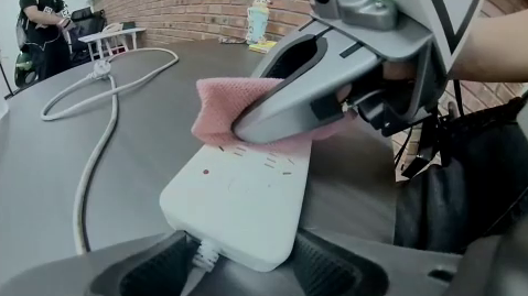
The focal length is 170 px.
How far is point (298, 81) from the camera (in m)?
0.108
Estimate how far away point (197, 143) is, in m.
0.176
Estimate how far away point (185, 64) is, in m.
0.387
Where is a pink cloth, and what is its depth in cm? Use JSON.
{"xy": [224, 97], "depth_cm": 11.9}
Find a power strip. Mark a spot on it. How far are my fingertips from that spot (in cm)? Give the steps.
Where the fingertips would meet: pixel (252, 226), depth ≈ 11.0 cm
Power strip: pixel (236, 197), depth ≈ 10.1 cm
Ahead = object depth − fingertip depth = 10.1 − 11.0 = -0.9 cm
Right of the fingertips ≈ -1.1 cm
Down from the fingertips ≈ -2.4 cm
Straight-line distance = √(ahead² + right² + down²) = √((-0.9)² + (-1.1)² + (-2.4)²) = 2.8 cm
